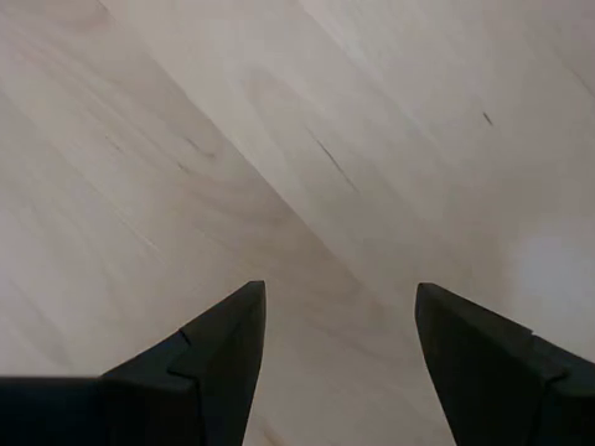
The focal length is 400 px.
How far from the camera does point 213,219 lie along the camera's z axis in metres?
0.136

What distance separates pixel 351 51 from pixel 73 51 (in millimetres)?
94

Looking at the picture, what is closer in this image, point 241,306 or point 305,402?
point 241,306

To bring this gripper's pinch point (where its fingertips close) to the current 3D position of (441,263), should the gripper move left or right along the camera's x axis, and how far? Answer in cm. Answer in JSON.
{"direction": "right", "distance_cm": 3.3}

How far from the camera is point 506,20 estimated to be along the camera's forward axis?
120mm

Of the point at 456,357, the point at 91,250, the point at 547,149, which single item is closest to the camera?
the point at 456,357

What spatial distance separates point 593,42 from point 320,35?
0.082 meters

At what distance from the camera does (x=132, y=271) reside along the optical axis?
0.141m

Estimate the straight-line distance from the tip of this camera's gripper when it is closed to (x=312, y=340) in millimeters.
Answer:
34

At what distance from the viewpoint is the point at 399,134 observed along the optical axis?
12.6cm

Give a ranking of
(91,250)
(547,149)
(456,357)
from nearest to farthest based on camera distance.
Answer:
(456,357) < (547,149) < (91,250)

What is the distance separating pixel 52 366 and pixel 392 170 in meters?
0.140

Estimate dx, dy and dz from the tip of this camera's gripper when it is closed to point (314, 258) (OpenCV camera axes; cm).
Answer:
(-0.8, -0.7, 2.4)

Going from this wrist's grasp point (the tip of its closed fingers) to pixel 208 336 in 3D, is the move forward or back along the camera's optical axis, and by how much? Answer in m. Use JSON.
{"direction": "back", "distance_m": 0.037}

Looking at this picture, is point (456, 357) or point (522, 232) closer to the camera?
point (456, 357)

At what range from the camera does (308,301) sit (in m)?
0.134

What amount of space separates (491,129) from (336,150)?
4.8 cm

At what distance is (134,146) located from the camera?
13.7 cm

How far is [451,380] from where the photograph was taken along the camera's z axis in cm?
8.5

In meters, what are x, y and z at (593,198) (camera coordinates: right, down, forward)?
(0.091, -0.007, 0.121)

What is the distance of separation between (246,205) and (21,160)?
8.2 centimetres

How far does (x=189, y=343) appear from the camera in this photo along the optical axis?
0.228ft

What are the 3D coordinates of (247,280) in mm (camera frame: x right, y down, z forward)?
(-17, 19, 136)

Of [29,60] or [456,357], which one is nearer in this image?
[456,357]

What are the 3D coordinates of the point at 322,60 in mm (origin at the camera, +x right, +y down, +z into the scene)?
(8, -52, 127)

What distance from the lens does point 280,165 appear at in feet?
0.433

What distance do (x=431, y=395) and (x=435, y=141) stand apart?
0.083 metres
